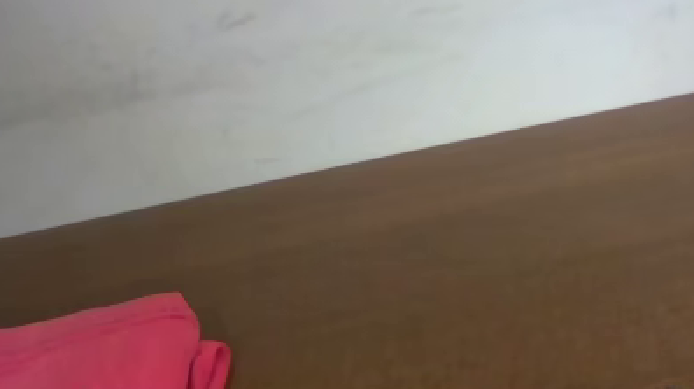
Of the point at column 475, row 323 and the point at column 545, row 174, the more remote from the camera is the point at column 545, row 174.
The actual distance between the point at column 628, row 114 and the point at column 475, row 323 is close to 14.9 inches.
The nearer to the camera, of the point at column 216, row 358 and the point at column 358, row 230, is the point at column 216, row 358.
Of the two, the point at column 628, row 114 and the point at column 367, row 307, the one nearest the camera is the point at column 367, row 307.
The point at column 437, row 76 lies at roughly 23.8 inches from the camera.
